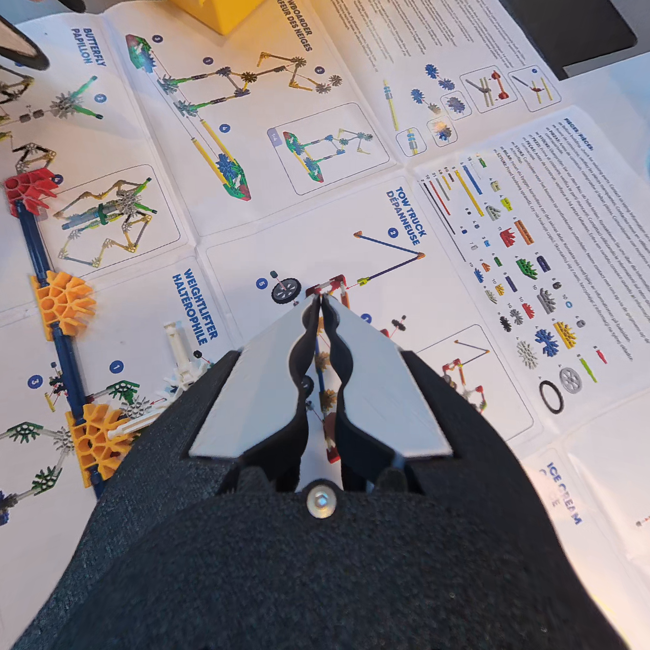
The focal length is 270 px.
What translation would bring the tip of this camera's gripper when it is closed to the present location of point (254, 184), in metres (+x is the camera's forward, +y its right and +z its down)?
(0.020, -0.045, -0.075)

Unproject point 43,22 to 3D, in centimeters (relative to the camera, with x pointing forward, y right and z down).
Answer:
(18.0, -18.6, -19.9)

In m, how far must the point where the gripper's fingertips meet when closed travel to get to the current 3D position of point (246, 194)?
0.09

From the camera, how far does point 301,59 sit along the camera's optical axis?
0.19 metres

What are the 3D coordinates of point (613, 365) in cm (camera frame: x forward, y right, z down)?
(16.6, 17.5, 2.5)

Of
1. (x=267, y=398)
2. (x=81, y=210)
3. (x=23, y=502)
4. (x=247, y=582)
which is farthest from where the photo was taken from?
(x=81, y=210)

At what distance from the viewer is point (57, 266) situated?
0.502ft

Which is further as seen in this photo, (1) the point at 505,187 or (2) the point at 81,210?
(1) the point at 505,187

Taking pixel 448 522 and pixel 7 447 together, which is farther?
pixel 7 447

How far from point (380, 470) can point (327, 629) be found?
0.113 feet

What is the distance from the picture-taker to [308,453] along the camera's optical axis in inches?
5.72

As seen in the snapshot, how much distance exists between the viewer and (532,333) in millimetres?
169

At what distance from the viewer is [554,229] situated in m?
0.18

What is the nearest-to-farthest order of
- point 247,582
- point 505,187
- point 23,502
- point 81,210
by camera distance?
1. point 247,582
2. point 23,502
3. point 81,210
4. point 505,187

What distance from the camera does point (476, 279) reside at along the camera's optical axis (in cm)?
17.2

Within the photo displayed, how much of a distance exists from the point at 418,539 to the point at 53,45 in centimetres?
31.8

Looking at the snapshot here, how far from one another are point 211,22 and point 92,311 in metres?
0.21

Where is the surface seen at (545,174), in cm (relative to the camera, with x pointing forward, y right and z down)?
(19.0, 15.4, -10.5)

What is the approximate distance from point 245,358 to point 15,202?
17.6 centimetres

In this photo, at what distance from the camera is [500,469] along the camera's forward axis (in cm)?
6.1

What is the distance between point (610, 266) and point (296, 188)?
0.693 ft

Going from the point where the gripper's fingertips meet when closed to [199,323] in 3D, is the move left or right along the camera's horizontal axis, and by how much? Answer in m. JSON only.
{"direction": "left", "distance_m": 0.071}

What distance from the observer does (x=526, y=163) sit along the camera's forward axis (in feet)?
0.63

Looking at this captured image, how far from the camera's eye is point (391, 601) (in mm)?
40

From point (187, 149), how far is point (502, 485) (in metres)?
0.22

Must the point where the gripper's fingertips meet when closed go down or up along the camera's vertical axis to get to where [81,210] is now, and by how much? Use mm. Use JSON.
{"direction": "up", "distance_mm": 53}

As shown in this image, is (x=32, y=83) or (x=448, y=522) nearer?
(x=448, y=522)
